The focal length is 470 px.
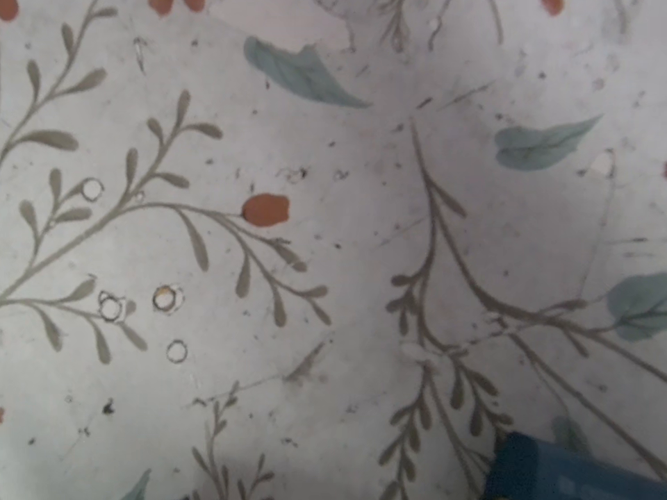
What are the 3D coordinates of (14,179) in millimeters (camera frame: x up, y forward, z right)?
(16, 92, -72)

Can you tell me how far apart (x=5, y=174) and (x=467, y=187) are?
0.109 metres

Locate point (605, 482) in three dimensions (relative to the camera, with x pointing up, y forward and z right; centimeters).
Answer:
(-4.6, 11.6, 5.3)

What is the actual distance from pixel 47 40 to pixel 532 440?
137 millimetres

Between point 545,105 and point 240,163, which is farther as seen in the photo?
point 545,105

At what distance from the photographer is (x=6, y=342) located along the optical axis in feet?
0.294

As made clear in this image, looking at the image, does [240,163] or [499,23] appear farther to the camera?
[499,23]

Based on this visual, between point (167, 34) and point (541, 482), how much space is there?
0.122 metres

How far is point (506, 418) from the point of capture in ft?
0.409

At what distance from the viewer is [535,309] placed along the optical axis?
12.8 cm

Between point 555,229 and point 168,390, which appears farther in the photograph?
point 555,229

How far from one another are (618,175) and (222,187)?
0.312 feet

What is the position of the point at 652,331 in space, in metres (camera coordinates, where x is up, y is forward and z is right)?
(-0.019, 0.137, 0.072)

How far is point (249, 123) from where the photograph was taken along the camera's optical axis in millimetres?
110

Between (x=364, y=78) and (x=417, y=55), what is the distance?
0.014 m

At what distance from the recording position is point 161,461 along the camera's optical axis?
99mm

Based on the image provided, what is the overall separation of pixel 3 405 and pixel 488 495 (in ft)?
0.370

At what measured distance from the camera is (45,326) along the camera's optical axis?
0.093m

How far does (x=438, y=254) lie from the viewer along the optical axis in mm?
122

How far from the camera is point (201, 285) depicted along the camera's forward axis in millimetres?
104

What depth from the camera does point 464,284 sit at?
0.123 m
